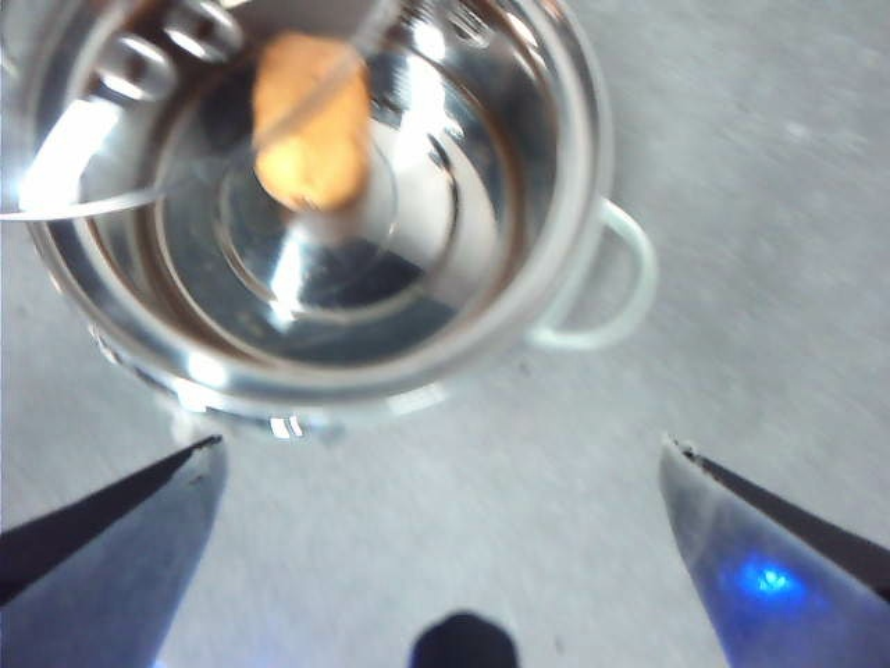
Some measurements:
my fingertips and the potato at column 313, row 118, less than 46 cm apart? yes
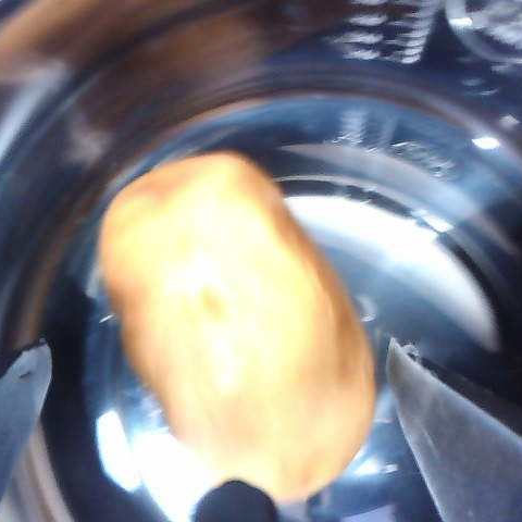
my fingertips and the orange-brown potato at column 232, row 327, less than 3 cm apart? no
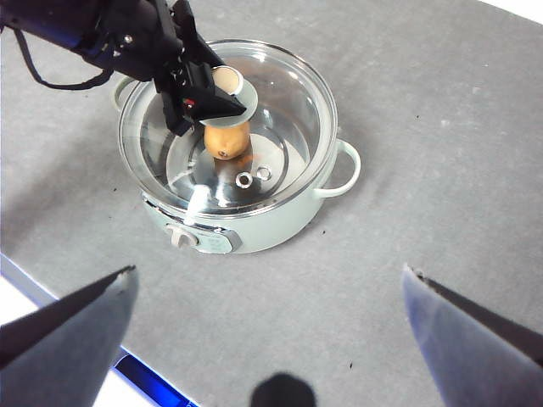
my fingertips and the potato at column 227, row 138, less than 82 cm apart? yes
